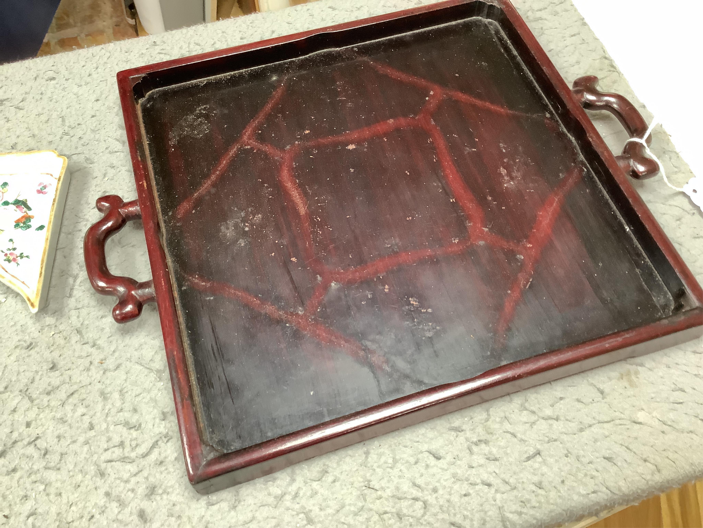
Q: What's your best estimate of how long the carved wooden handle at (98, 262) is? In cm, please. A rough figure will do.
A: 9
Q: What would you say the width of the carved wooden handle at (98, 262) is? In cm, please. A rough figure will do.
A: 5
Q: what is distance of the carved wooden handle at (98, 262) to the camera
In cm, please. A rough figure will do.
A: 49
